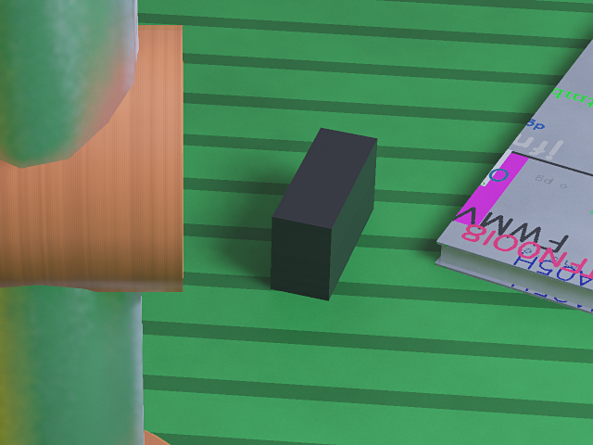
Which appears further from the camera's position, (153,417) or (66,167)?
(153,417)

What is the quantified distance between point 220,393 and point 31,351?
18.3 cm

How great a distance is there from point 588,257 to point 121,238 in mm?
305

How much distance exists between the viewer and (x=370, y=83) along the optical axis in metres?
1.03

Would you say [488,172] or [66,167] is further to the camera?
[488,172]

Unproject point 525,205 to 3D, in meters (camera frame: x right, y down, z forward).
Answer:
(0.089, -0.007, 0.940)

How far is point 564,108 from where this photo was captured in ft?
3.27

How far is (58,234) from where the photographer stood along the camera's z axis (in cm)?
65.2

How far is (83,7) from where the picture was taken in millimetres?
614

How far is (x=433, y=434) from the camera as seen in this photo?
0.85 m

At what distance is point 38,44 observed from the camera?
616 mm

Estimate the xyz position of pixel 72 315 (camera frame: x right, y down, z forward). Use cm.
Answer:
(-6.3, 2.6, 68.2)

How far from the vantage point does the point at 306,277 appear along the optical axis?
90.3 cm

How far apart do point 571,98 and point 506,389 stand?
0.591 feet

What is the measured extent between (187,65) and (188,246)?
0.13m

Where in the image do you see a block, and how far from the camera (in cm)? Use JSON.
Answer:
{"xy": [322, 214], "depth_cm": 89.4}

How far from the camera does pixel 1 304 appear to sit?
679mm

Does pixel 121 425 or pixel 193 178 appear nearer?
pixel 121 425
